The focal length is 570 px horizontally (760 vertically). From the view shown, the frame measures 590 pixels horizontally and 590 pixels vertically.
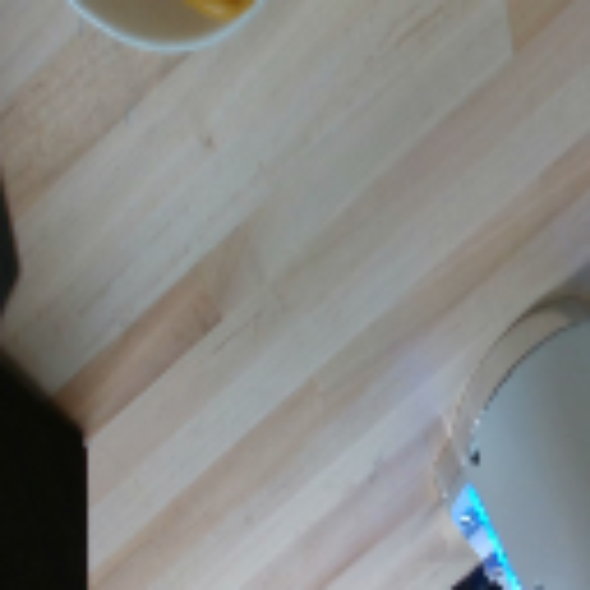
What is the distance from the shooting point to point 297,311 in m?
0.345

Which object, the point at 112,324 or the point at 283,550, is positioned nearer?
the point at 112,324

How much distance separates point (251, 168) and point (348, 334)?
0.115 m

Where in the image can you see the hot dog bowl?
[159, 20]

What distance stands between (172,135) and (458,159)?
6.52 inches

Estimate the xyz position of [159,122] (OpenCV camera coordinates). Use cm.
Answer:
(-6.4, -6.0, 26.8)

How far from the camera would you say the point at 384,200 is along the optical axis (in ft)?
1.084

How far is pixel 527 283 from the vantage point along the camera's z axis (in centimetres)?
39.5

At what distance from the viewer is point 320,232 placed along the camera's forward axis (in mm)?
326

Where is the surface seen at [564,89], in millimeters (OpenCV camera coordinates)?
(156, -89, 334)

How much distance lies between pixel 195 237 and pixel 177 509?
0.162 m

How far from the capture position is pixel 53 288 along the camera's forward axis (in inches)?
11.45

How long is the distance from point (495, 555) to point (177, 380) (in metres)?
0.294

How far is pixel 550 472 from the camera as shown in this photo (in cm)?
38.5

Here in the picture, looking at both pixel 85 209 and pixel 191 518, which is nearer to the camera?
pixel 85 209

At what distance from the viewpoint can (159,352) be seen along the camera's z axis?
0.328 m

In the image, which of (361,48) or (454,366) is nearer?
(361,48)

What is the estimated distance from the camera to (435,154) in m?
0.328
